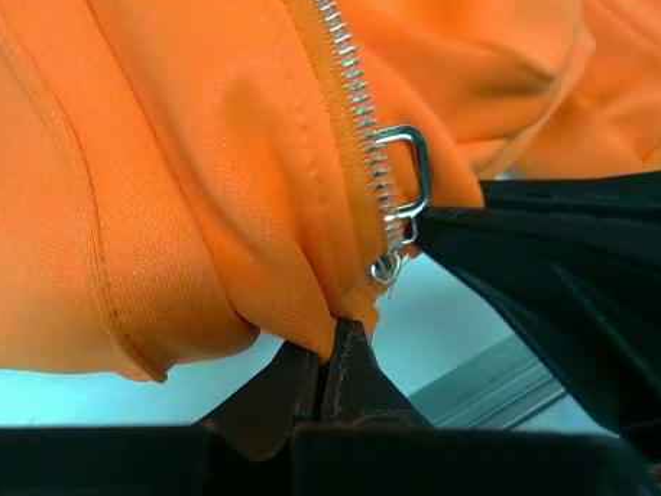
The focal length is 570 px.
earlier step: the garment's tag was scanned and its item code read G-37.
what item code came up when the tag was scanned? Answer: it was G-37
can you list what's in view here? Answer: orange fabric, a metal zipper with a pull, black gripper fingers, a pale surface
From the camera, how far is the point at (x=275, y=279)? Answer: I'd say 122 mm.
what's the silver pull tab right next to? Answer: it's next to the metal zipper teeth, by the tip of the black gripper finger on the right.
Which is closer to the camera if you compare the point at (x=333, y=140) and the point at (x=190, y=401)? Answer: The point at (x=333, y=140) sits closer.
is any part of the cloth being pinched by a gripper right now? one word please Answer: yes
